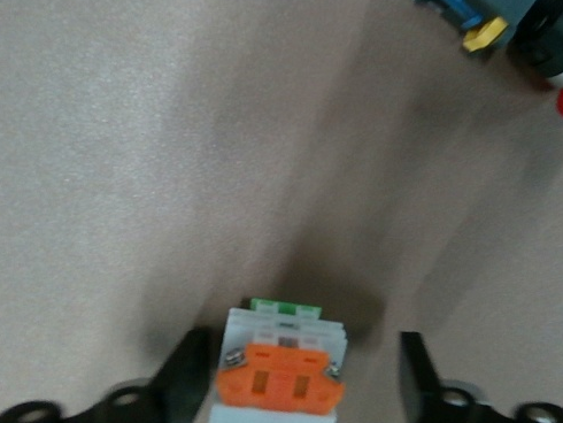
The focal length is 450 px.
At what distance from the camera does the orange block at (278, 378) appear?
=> 12.8 centimetres
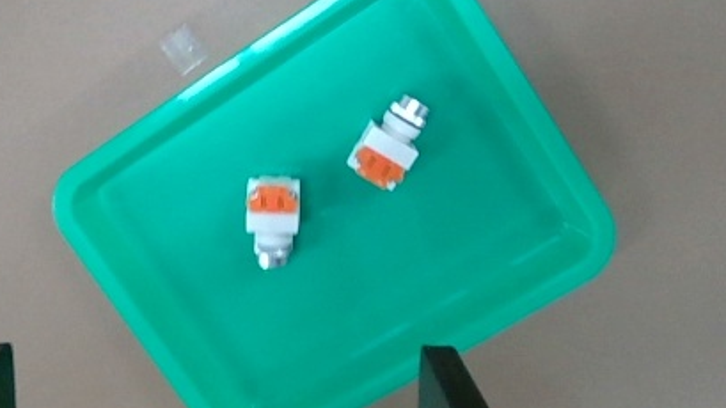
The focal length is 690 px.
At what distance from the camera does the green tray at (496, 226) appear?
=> 49.3 centimetres
